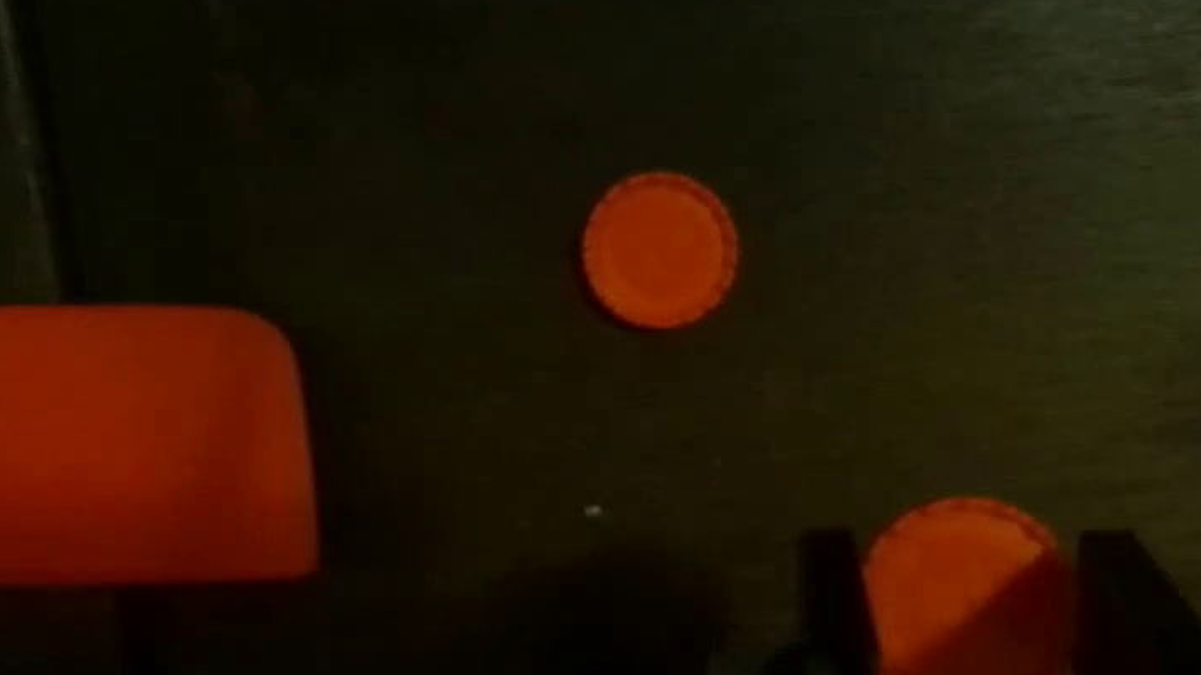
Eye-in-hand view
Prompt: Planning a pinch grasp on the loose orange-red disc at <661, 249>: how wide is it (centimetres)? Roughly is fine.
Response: 3

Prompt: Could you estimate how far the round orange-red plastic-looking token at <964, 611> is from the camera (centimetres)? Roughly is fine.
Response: 18

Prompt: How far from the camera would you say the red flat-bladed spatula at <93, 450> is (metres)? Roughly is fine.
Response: 0.25

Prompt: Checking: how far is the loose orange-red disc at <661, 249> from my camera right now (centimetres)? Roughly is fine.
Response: 26

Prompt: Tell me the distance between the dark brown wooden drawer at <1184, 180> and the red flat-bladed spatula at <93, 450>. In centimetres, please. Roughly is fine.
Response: 24

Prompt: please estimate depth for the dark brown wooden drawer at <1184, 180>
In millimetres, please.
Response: 264

